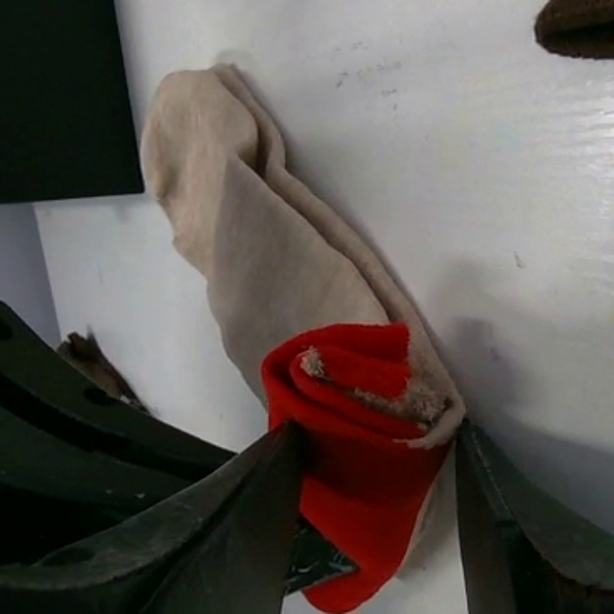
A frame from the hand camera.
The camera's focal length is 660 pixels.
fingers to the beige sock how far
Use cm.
~5.3 centimeters
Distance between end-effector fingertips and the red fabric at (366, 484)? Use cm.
~1.3 centimeters
